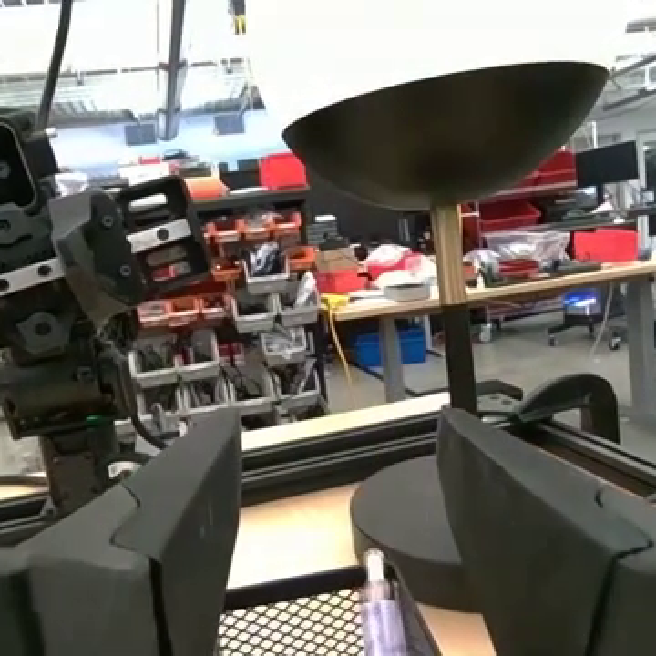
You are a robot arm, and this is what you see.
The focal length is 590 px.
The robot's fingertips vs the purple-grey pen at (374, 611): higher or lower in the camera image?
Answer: The robot's fingertips are higher in the camera image.
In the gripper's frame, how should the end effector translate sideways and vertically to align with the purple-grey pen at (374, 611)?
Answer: Shift 0.5 inches to the right and 2.5 inches down.
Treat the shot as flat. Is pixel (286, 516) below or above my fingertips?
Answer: In the shot, pixel (286, 516) is below the fingertips.
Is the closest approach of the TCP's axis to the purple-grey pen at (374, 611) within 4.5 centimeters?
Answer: no
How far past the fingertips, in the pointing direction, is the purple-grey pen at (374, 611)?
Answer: Something like 0.7 inches.
